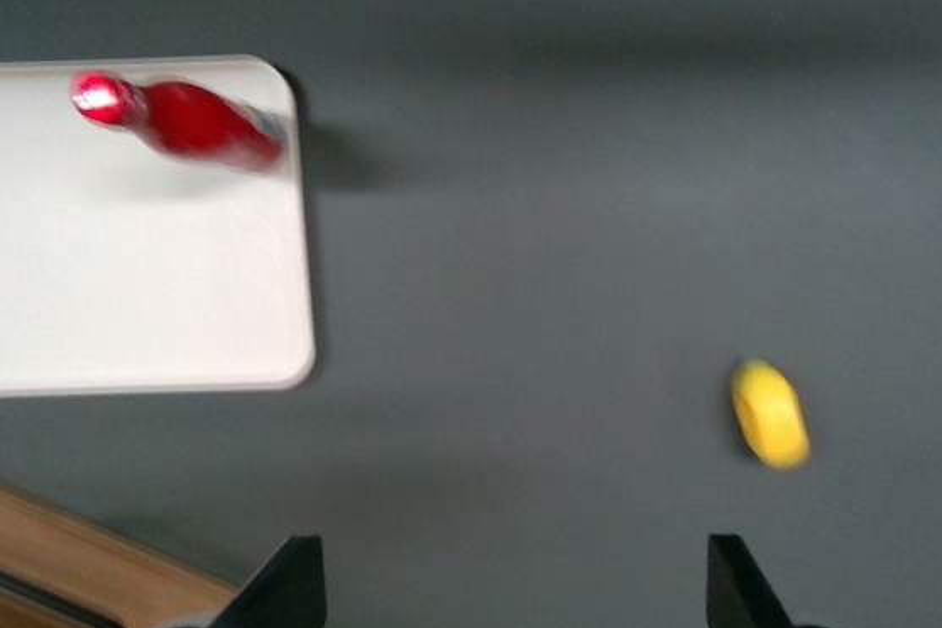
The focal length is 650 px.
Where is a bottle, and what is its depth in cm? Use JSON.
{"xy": [186, 121], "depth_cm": 39.2}
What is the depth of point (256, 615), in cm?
10.9
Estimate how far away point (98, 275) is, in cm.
54.8
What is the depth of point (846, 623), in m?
0.60
